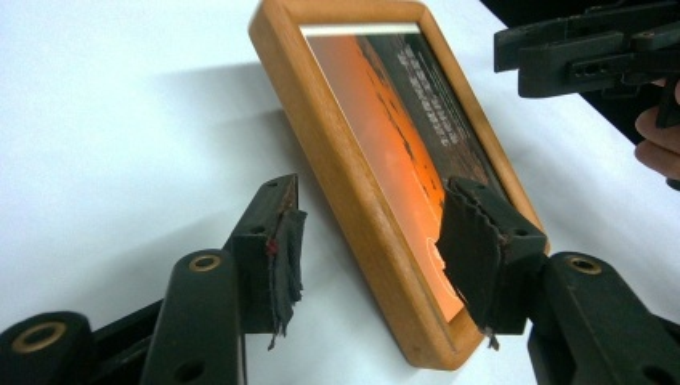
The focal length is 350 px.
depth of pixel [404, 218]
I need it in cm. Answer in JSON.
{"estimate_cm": 15.3}
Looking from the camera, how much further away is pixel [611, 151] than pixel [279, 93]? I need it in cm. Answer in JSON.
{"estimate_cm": 23.4}
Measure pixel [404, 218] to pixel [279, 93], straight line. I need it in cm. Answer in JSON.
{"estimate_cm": 7.7}
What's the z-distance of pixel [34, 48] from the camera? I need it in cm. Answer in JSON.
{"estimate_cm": 15.9}
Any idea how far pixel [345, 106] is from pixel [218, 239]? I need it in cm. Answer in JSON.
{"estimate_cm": 8.0}
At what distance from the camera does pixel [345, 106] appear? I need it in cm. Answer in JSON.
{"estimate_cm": 15.5}
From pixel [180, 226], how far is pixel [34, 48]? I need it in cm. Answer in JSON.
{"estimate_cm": 11.1}
